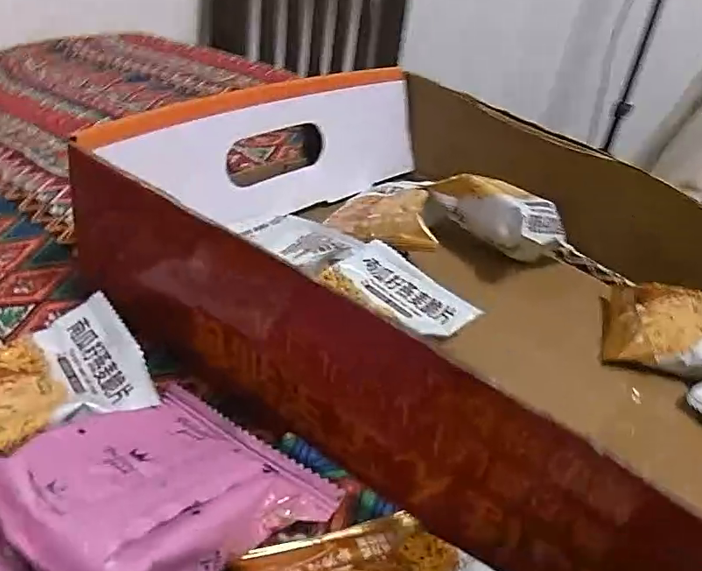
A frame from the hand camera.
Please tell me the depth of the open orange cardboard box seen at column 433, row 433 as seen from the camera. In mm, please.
162 mm

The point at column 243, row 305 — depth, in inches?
7.7 in

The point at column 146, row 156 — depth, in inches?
10.6 in

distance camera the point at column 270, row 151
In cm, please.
41.2 cm

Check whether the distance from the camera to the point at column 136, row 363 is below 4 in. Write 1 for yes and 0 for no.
0

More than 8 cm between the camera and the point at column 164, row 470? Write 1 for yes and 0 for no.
1

